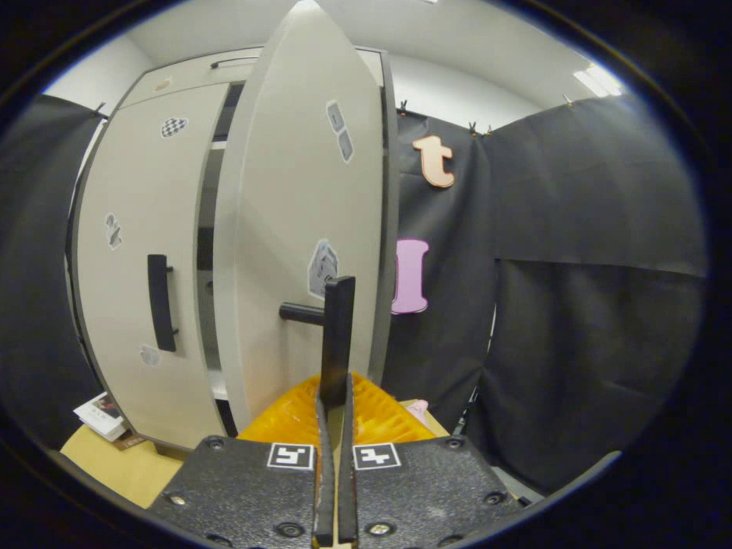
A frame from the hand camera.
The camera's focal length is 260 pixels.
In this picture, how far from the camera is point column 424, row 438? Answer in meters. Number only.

0.071

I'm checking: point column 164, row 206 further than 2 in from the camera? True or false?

true

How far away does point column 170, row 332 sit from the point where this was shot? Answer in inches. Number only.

3.7

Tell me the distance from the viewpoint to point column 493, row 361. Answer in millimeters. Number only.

408

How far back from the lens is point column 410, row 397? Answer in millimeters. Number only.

404

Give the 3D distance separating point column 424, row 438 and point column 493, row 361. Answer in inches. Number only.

16.7

